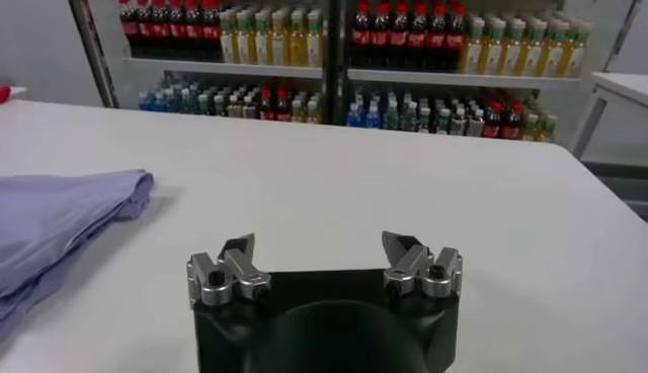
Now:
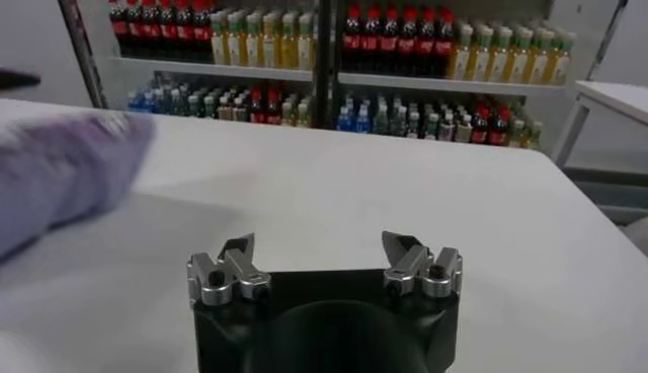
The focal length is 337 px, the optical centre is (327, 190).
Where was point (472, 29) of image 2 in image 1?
[484, 22]
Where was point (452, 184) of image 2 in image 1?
[469, 179]
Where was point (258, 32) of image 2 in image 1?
[267, 30]
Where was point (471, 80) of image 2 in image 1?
[483, 74]
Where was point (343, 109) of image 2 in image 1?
[353, 106]
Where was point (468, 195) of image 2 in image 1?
[486, 190]
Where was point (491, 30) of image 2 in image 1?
[504, 23]
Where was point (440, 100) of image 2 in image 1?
[451, 95]
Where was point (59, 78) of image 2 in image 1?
[71, 80]
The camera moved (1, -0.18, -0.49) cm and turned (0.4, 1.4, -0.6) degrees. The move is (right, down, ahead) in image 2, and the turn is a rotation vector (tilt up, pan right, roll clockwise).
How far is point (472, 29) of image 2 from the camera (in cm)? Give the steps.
In image 1: (484, 22)
Lens distortion: small
Without the rotation = (484, 22) rotated by (-0.4, -1.4, 0.6) degrees = (475, 28)
Disparity in x = 475 − 472 = 3 px, too small to triangulate
Depth ≈ 126.0 cm
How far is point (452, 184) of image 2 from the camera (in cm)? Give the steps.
In image 1: (469, 179)
Lens distortion: small
Without the rotation = (469, 179) rotated by (-0.4, -1.4, 0.6) degrees = (459, 183)
Disparity in x = 459 − 452 = 7 px, too small to triangulate
Depth ≈ 50.1 cm
